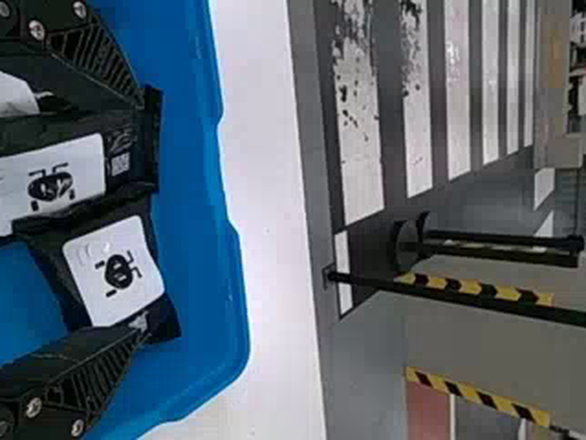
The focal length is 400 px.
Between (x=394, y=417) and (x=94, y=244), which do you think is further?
(x=394, y=417)

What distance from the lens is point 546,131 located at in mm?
5896

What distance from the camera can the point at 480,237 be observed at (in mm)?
2374

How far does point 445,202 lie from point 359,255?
1273 millimetres

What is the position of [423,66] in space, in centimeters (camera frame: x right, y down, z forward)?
(84.5, -98.9, 256.4)

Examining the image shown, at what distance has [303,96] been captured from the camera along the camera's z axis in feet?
5.42

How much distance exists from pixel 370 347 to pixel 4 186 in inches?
87.95

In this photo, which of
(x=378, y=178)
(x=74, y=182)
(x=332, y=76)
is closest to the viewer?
(x=74, y=182)

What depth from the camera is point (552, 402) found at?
6.750 feet

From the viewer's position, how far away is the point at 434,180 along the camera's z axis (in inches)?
111.06

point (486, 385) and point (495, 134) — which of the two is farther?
point (495, 134)

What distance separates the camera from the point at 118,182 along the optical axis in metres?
0.28

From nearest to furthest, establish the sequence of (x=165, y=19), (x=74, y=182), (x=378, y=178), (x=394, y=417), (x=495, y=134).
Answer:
(x=74, y=182) < (x=165, y=19) < (x=378, y=178) < (x=394, y=417) < (x=495, y=134)

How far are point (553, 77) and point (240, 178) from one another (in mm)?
7047

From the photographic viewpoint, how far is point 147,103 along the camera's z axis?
0.28 meters

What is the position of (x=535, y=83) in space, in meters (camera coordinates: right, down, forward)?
(3.297, -1.858, 5.405)

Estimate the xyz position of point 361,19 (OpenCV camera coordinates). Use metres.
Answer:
(0.340, -0.995, 1.957)

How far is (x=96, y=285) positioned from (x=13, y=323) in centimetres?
6.0

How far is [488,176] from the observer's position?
12.711 ft

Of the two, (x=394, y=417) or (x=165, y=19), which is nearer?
(x=165, y=19)

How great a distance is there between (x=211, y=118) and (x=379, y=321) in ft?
7.17

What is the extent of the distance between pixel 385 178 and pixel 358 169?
1.011ft

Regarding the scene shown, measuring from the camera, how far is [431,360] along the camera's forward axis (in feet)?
8.04
